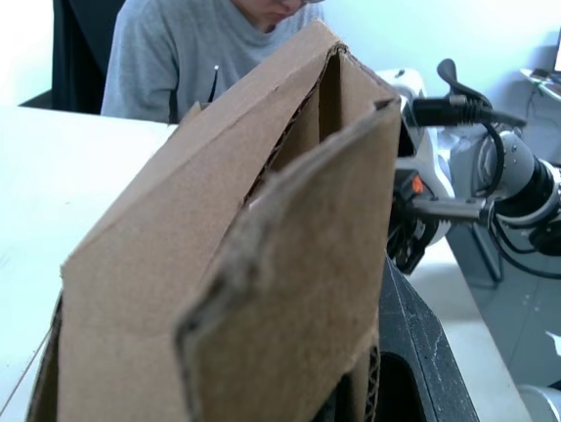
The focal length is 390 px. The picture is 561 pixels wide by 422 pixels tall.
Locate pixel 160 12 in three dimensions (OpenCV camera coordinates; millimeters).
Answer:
(-228, -379, 728)

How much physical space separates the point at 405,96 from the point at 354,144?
0.152 metres

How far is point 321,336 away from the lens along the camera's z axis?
8.1 centimetres

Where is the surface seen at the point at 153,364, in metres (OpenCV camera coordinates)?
(-0.022, 0.026, 0.067)

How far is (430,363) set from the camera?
0.238 ft

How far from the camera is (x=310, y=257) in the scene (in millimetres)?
78

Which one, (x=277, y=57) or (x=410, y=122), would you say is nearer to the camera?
(x=277, y=57)

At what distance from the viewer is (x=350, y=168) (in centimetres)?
7.9

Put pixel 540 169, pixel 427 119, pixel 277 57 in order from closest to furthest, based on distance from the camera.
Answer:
pixel 277 57, pixel 427 119, pixel 540 169

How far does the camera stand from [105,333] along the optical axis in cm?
7.0

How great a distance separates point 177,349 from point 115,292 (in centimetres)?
1.7

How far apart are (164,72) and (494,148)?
66.5 cm

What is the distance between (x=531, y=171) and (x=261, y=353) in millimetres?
356

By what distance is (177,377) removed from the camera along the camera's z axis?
0.216ft

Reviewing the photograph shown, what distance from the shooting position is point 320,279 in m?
0.080

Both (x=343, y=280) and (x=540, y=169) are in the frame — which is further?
(x=540, y=169)

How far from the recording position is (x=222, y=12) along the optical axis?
0.730m

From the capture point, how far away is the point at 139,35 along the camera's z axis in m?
0.754

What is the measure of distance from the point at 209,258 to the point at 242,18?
0.768 m

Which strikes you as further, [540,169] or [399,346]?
[540,169]

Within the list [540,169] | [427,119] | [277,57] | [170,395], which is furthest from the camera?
[540,169]

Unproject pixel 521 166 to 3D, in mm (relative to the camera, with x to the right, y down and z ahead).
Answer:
(213, -39, 328)
